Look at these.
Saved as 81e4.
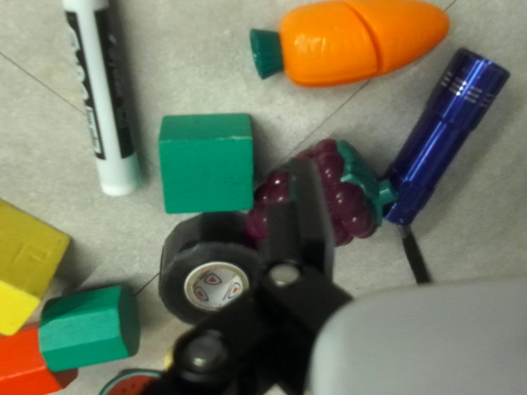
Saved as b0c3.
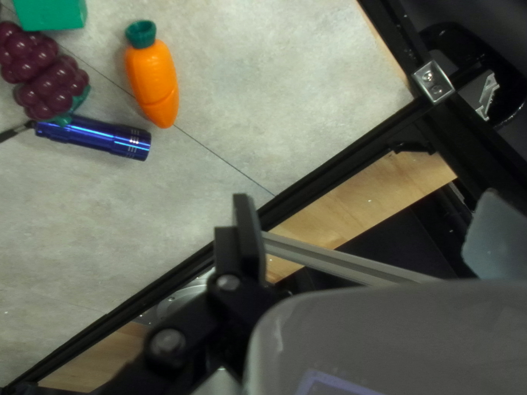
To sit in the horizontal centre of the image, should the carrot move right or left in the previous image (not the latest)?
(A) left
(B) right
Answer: A
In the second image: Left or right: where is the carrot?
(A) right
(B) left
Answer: B
